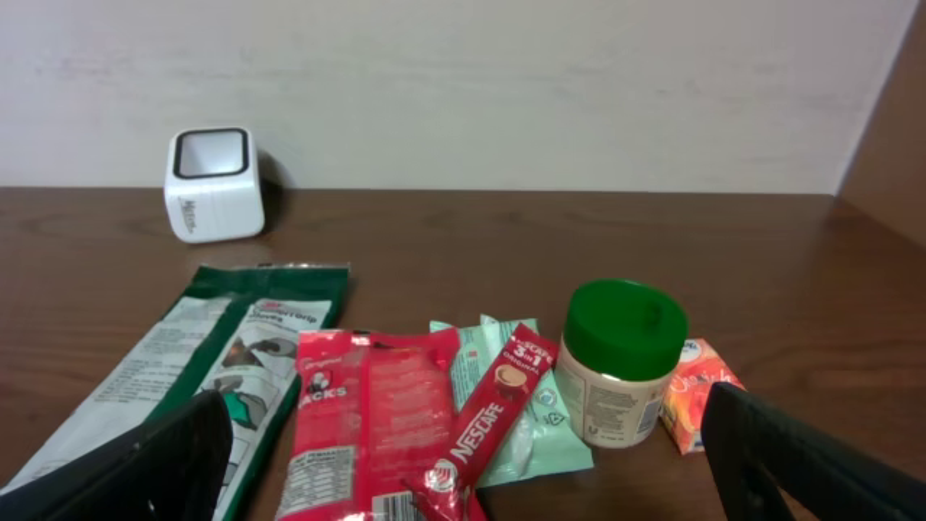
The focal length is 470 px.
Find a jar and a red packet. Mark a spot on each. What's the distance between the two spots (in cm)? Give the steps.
Jar: at (625, 332), depth ≈ 25.0 cm
Red packet: at (442, 485), depth ≈ 22.5 cm
Offset in the image plane ≈ 12.0 cm
Depth offset = 25.0 - 22.5 = 2.5 cm
Total distance = √(offset in the image plane² + depth offset²) = √(12.0² + 2.5²) = 12.3 cm
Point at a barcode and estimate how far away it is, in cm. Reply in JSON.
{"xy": [647, 420], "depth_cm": 27.2}
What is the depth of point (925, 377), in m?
0.340
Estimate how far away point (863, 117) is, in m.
0.582
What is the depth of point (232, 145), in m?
0.501
